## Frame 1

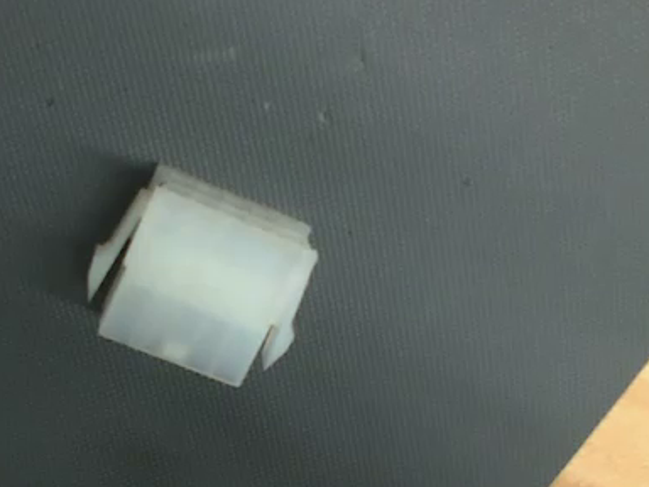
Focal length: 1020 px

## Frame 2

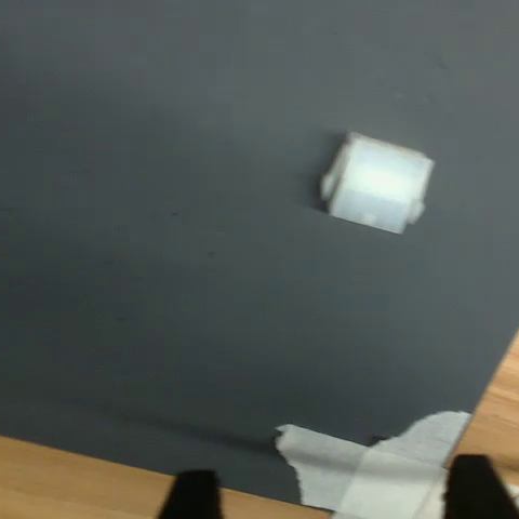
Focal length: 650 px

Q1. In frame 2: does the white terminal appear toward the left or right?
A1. right

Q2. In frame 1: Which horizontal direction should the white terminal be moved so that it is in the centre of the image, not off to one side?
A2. right

